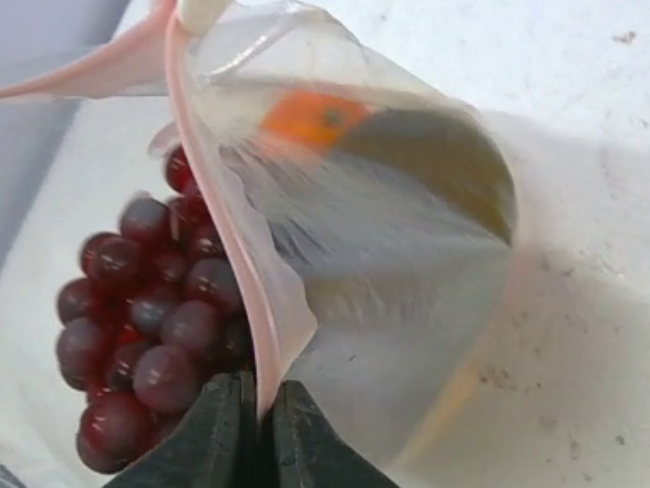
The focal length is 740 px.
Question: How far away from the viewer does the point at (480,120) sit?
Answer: Somewhere near 44 cm.

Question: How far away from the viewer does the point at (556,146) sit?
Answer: Somewhere near 41 cm.

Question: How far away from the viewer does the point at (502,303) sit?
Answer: Somewhere near 39 cm.

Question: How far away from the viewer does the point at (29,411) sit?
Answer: Somewhere near 57 cm.

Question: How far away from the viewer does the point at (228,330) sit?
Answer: Somewhere near 21 cm.

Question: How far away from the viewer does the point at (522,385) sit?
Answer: Somewhere near 37 cm.

